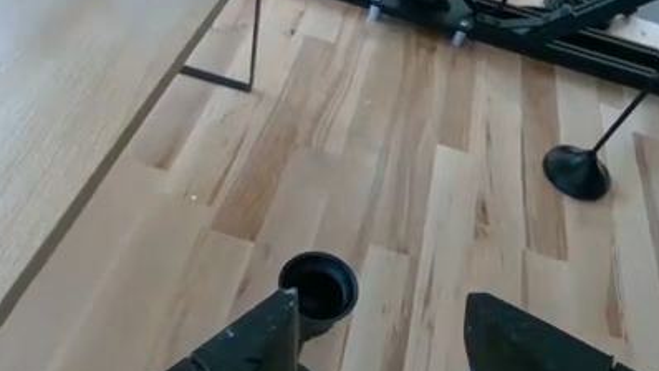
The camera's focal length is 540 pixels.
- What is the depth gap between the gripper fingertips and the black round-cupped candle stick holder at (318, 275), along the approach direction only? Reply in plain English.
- In the pointing direction, the distance still to close between the jaws and the black round-cupped candle stick holder at (318, 275) is 11 cm.
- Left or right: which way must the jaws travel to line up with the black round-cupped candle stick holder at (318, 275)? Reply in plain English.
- To reach the black round-cupped candle stick holder at (318, 275), the hand has to go left.
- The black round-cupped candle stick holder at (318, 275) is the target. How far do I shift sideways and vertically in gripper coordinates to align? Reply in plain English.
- Aligning the claw with the black round-cupped candle stick holder at (318, 275) in the gripper frame takes 2 cm to the left and 4 cm down.
